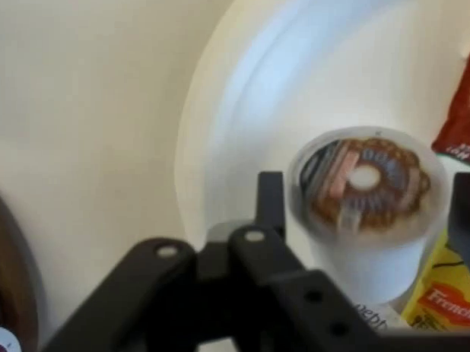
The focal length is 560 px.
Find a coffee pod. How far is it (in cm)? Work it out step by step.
Pixel: (370, 182)
Opposite edges: (338, 130), (412, 280)
Size in pixels = sqrt((412 - 338)^2 + (280 - 130)^2) = 167 px
Physical size: about 5.2 cm
Distance = focal length * physical size / size in pixels = 560 * 5.2 / 167 = 17.4 cm
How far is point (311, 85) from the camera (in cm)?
21.1
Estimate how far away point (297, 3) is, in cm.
19.1
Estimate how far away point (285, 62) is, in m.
0.205
